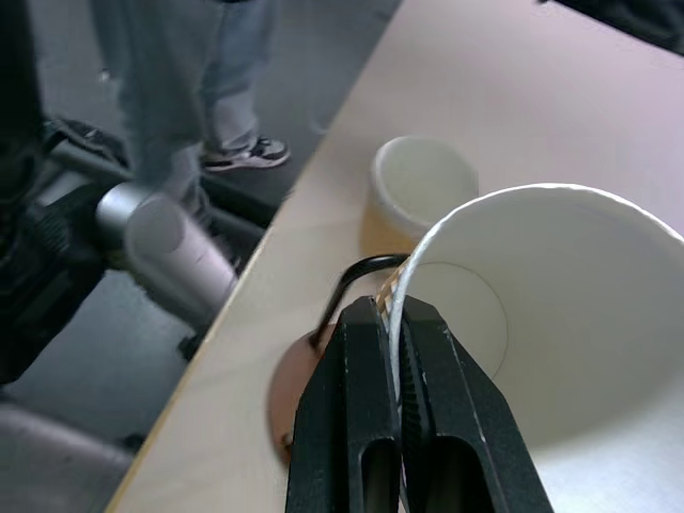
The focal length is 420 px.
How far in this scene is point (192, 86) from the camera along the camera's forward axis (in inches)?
29.18

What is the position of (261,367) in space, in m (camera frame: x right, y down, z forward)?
(-0.049, 0.072, 0.275)

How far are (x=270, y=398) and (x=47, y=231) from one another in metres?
0.229

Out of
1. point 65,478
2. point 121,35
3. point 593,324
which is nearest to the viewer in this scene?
point 593,324

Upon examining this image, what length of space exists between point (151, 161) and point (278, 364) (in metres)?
0.729

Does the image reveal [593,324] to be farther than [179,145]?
No

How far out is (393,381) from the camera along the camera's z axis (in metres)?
0.066

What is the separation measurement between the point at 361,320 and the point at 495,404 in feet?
0.085

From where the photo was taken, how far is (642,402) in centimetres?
10.8

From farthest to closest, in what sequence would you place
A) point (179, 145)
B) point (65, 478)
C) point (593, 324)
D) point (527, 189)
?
point (179, 145) > point (65, 478) > point (593, 324) > point (527, 189)

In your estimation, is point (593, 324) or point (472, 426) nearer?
point (472, 426)

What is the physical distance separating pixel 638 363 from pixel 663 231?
0.041 metres

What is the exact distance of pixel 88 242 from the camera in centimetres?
37.7

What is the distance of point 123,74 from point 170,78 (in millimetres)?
78

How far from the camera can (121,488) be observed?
0.231 metres

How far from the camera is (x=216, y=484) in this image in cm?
24.0

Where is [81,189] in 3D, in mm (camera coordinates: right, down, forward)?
(-236, -62, 388)

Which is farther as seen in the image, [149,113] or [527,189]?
[149,113]

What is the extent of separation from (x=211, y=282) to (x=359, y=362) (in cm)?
45.0

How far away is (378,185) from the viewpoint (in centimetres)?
25.7

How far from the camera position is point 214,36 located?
0.694 metres

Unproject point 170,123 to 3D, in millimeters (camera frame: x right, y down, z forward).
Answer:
(-313, -251, 791)

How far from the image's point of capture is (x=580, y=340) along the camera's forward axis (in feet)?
0.398
